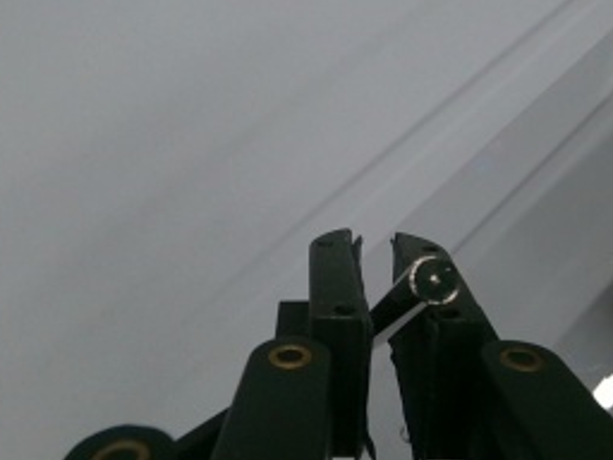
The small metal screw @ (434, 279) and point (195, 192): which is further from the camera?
Point (195, 192).
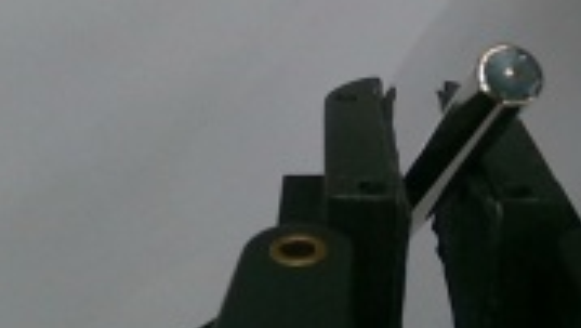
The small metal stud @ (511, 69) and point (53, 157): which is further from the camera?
Point (53, 157).
